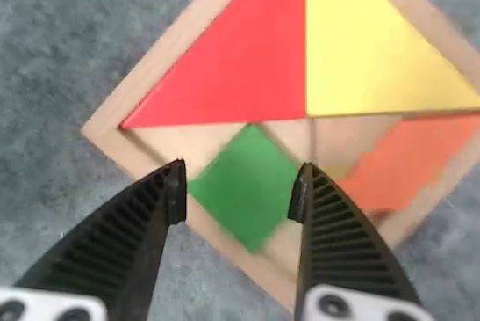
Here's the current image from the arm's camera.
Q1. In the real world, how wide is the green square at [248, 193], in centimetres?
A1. I'd put it at 3.8 cm.

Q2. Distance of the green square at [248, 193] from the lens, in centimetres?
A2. It's roughly 15.3 cm from the lens.

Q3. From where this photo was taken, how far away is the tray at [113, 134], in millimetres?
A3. Its depth is about 149 mm.

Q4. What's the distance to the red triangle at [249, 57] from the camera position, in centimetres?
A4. Depth: 14.4 cm.

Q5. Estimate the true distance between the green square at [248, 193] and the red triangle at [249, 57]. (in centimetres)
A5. Around 5.2 cm, point to point.

